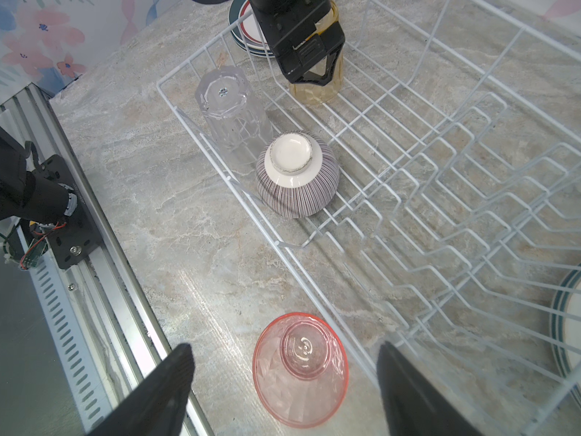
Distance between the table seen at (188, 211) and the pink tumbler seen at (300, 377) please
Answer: Approx. 26.2 centimetres.
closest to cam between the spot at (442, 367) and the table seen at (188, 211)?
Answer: The spot at (442, 367).
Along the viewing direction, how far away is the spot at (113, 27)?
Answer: Approx. 52.0 centimetres.
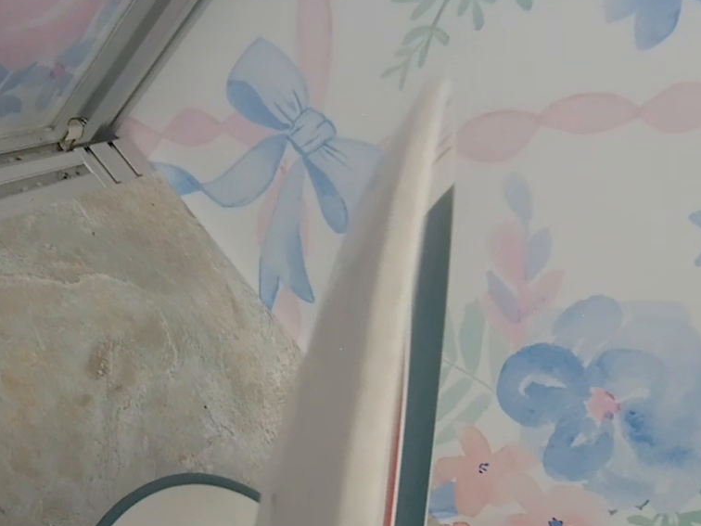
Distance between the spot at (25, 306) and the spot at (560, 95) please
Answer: Approx. 33.3 centimetres.
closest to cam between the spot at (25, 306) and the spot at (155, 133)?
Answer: The spot at (25, 306).
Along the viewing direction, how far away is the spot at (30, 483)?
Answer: Approx. 22.6 centimetres.
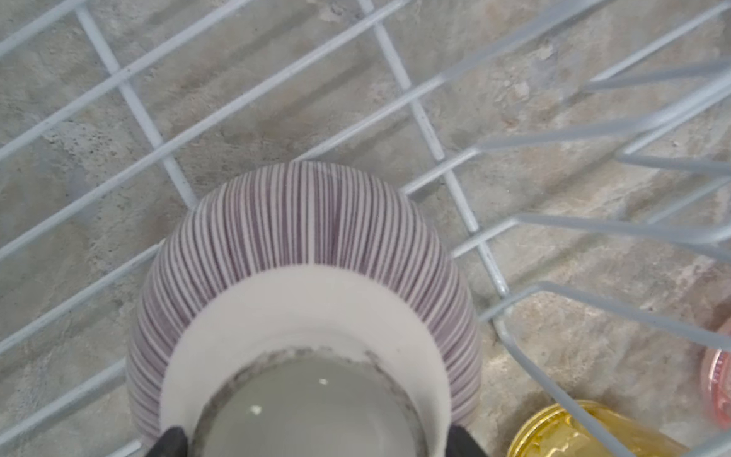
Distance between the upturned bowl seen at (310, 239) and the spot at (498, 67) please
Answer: Approx. 10.9 centimetres.
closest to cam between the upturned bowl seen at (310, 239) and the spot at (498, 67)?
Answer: The upturned bowl seen at (310, 239).
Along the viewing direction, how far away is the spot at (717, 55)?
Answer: Approx. 18.1 centimetres.
